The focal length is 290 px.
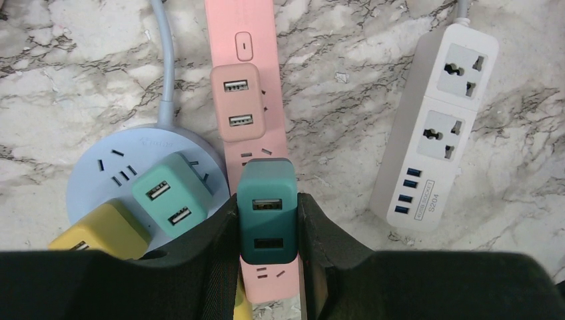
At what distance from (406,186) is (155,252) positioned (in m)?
0.197

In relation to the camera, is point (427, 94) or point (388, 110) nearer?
point (427, 94)

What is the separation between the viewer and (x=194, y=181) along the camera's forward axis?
0.569ft

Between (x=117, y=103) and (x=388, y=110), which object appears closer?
(x=117, y=103)

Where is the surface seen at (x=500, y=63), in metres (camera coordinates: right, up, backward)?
(0.188, 0.087, -0.250)

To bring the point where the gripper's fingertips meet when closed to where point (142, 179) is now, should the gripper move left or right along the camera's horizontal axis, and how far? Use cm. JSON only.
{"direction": "left", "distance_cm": 6.7}

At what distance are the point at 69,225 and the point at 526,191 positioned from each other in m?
0.409

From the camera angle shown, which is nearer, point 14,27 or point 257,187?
point 257,187

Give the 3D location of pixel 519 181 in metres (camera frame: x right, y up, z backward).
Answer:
(0.227, -0.017, -0.277)

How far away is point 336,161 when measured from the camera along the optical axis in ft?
0.801

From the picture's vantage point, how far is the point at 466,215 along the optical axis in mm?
276

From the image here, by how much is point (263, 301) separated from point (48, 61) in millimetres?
234

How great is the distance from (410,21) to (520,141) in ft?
0.512

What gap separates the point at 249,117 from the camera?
15.5 centimetres

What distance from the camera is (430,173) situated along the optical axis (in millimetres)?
226

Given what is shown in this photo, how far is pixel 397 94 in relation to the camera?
9.48 inches

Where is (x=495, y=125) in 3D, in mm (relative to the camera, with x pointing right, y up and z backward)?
(192, 35, -261)

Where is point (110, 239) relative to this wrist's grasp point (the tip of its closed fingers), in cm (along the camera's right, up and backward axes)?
(-9.1, -2.4, -1.2)

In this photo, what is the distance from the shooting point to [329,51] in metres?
0.226

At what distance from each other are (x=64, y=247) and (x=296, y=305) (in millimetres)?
192

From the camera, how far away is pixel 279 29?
21.7 centimetres

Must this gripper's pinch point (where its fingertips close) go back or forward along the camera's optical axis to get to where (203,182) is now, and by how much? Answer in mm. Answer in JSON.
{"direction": "forward", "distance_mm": 45}

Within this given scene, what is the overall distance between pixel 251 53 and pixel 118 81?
10.0 centimetres

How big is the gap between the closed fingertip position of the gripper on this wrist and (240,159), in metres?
0.063

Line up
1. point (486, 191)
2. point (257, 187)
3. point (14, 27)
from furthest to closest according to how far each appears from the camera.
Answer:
point (486, 191) > point (14, 27) > point (257, 187)

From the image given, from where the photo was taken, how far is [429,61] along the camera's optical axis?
0.214 meters

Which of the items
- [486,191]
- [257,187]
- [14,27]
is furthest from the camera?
[486,191]
